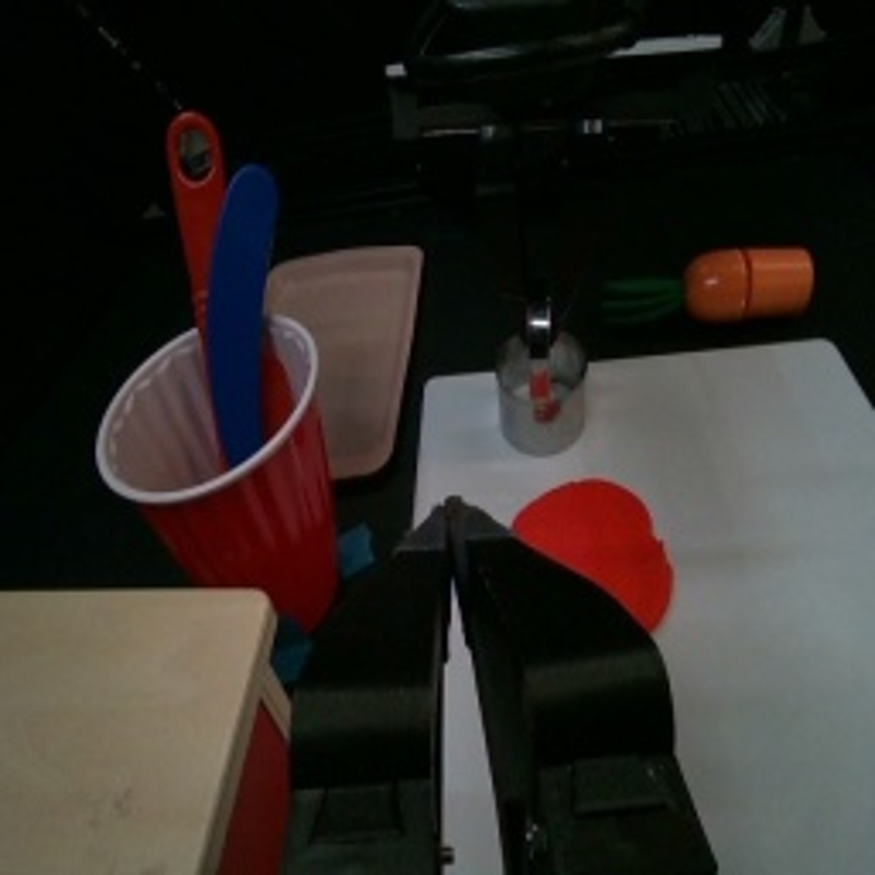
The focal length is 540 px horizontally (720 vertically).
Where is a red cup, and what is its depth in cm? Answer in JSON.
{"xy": [264, 524], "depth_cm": 22.6}
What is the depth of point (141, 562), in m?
0.343
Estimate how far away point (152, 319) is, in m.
0.521
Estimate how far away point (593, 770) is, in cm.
7.1
